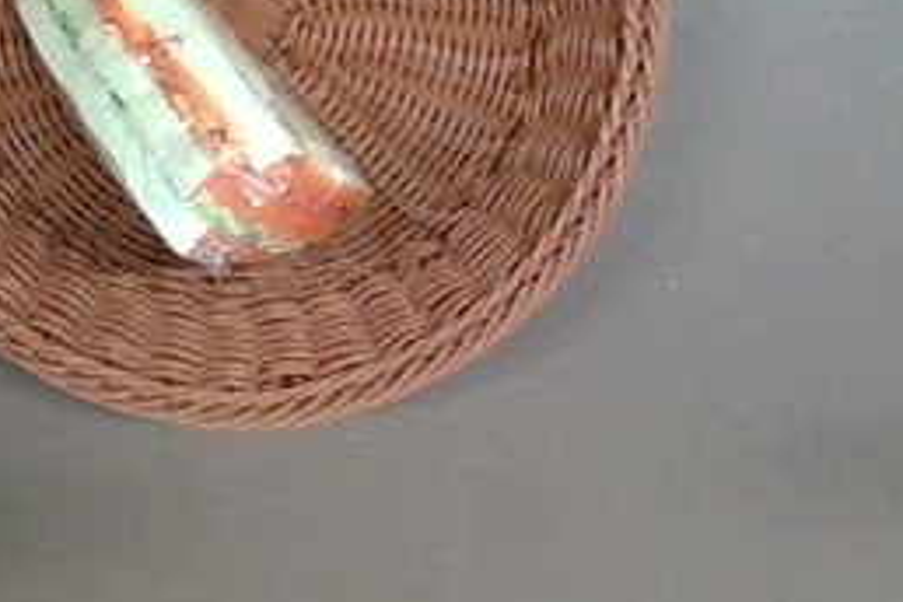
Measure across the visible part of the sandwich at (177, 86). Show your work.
Real size ~ 5.8 cm
Edge pixels: (103, 153), (236, 35)
Size in pixels = sqrt((236 - 103)**2 + (153 - 35)**2) = 178 px
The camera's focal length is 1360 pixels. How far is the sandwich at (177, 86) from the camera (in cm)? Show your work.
Distance = focal length * real size / size in pixels = 1360 * 5.8 / 178 = 44.3 cm
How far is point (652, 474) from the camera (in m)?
0.560
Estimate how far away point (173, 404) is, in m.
0.502
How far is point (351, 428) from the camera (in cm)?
55.8
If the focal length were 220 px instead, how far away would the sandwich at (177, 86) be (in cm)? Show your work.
Distance = focal length * real size / size in pixels = 220 * 5.8 / 178 = 7.2 cm
